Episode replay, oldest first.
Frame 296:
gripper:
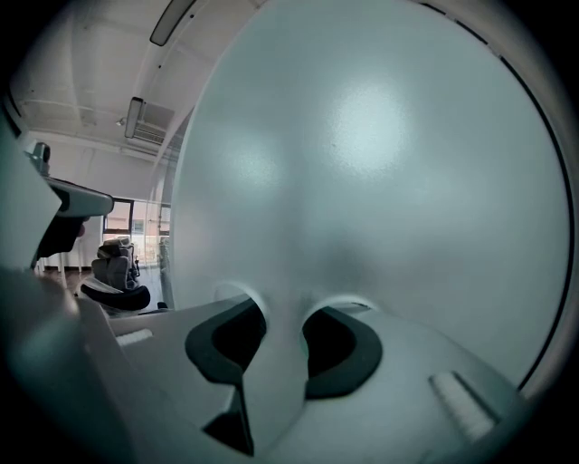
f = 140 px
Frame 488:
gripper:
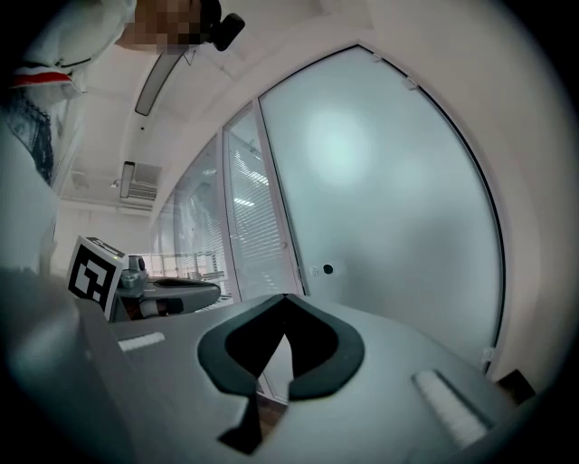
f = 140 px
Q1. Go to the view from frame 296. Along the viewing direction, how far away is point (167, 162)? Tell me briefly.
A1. Somewhere near 109.5 centimeters.

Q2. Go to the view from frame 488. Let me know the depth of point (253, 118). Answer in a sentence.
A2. That's 79.1 centimeters.

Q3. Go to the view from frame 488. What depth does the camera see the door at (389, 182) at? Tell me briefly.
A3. 41.2 centimeters or so.

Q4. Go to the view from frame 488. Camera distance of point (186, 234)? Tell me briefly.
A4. Somewhere near 115.5 centimeters.

